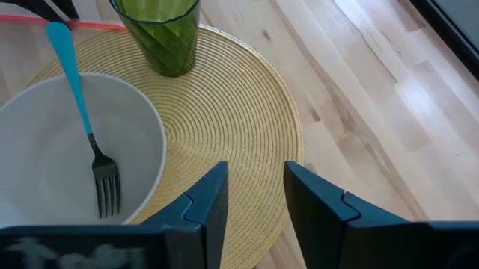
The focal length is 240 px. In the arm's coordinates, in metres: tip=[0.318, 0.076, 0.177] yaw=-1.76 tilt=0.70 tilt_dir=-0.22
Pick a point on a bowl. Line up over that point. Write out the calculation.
Bowl: at (47, 181)
Spot straight below the gripper: (242, 202)
Gap right in the picture: about -0.220 m
Gap up in the picture: about 0.019 m
Picture right, in the arm's axes = (cos(yaw), sin(yaw)) = (cos(-1.76), sin(-1.76)) = (-0.188, -0.982)
Picture up, in the arm's axes = (-sin(yaw), cos(yaw)) = (0.982, -0.188)
Move = gap right * picture right + gap up * picture up = -0.220 * (-0.188, -0.982) + 0.019 * (0.982, -0.188) = (0.060, 0.212) m
New position = tip + move = (0.318, 0.076) + (0.060, 0.212) = (0.378, 0.288) m
Length of the move = sqrt(0.060^2 + 0.212^2) = 0.220 m
Lined up before moving (within 0.02 m)? 0.220 >= 0.02, so no
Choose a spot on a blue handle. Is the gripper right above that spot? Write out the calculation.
Blue handle: at (58, 34)
Spot straight below the gripper: (242, 202)
Gap right in the picture: about -0.183 m
Gap up in the picture: about 0.148 m
Picture right, in the arm's axes = (cos(yaw), sin(yaw)) = (cos(-1.76), sin(-1.76)) = (-0.188, -0.982)
Picture up, in the arm's axes = (-sin(yaw), cos(yaw)) = (0.982, -0.188)
Move = gap right * picture right + gap up * picture up = -0.183 * (-0.188, -0.982) + 0.148 * (0.982, -0.188) = (0.180, 0.152) m
New position = tip + move = (0.318, 0.076) + (0.180, 0.152) = (0.498, 0.228) m
Length of the move = sqrt(0.180^2 + 0.152^2) = 0.236 m
Lined up (within 0.02 m)? 0.236 >= 0.02, so no
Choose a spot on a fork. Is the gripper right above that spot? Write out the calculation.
Fork: at (103, 165)
Spot straight below the gripper: (242, 202)
Gap right in the picture: about -0.160 m
Gap up in the picture: about 0.038 m
Picture right, in the arm's axes = (cos(yaw), sin(yaw)) = (cos(-1.76), sin(-1.76)) = (-0.188, -0.982)
Picture up, in the arm's axes = (-sin(yaw), cos(yaw)) = (0.982, -0.188)
Move = gap right * picture right + gap up * picture up = -0.160 * (-0.188, -0.982) + 0.038 * (0.982, -0.188) = (0.067, 0.150) m
New position = tip + move = (0.318, 0.076) + (0.067, 0.150) = (0.385, 0.226) m
Length of the move = sqrt(0.067^2 + 0.150^2) = 0.164 m
Lined up (within 0.02 m)? 0.164 >= 0.02, so no
